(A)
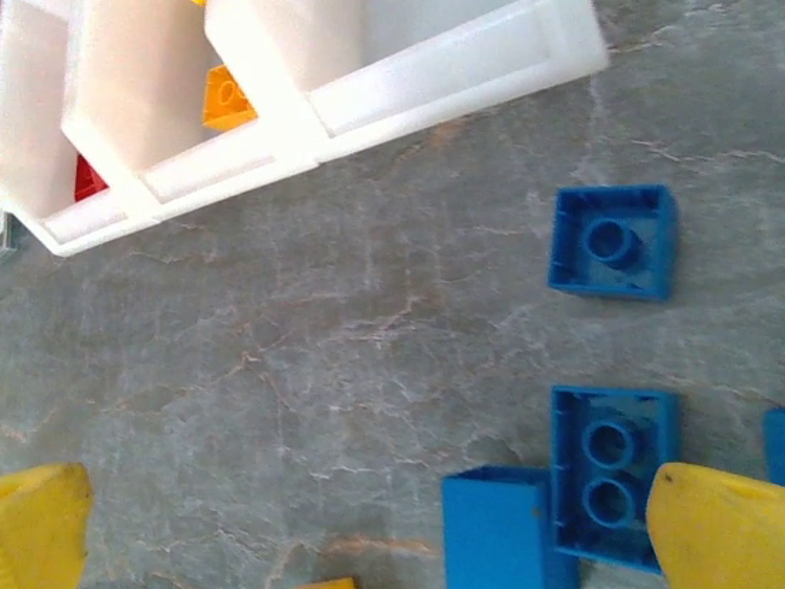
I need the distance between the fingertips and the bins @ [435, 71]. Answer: 6 inches
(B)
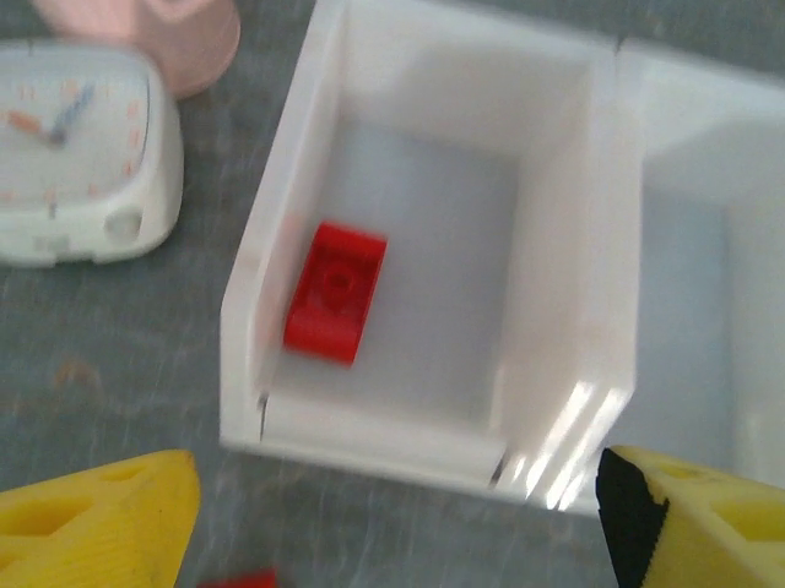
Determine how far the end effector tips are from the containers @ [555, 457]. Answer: 4 inches
